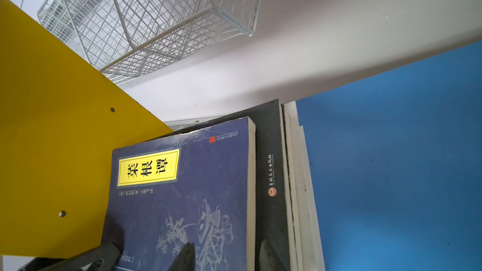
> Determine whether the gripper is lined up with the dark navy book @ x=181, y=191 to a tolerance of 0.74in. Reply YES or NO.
NO.
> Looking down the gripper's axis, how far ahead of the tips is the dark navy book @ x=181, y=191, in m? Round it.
Close to 0.07m.
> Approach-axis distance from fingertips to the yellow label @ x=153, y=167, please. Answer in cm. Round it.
Looks like 10cm.
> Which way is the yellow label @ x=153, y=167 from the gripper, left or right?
Left.
